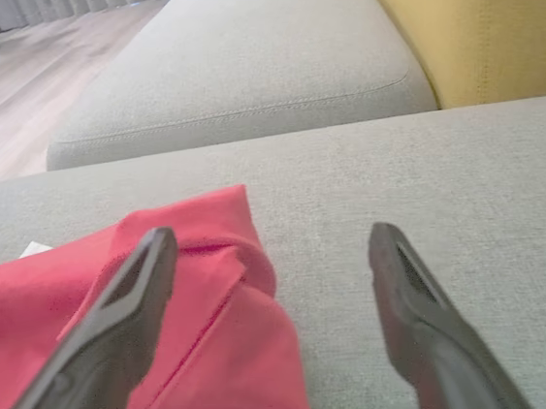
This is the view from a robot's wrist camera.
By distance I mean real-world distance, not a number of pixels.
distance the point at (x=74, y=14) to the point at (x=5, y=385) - 413.1 cm.
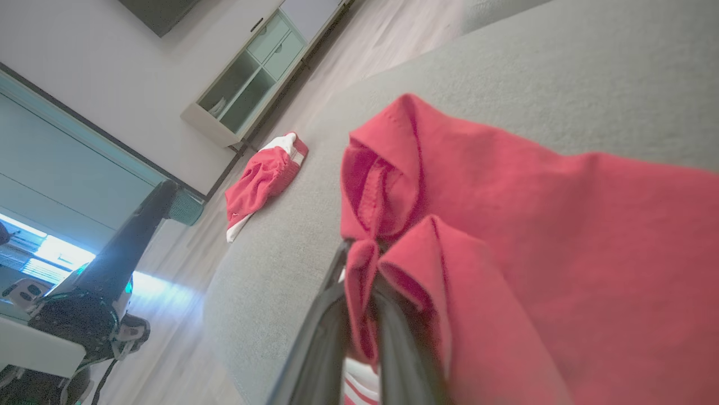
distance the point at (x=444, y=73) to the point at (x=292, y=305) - 30.4 cm.
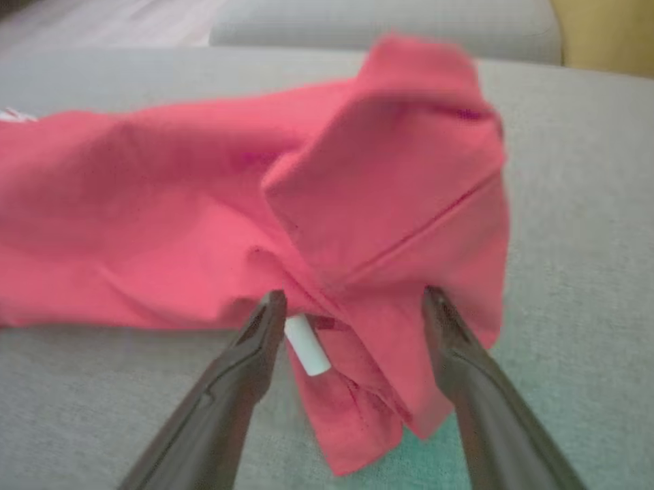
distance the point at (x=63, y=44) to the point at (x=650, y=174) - 198.2 cm.
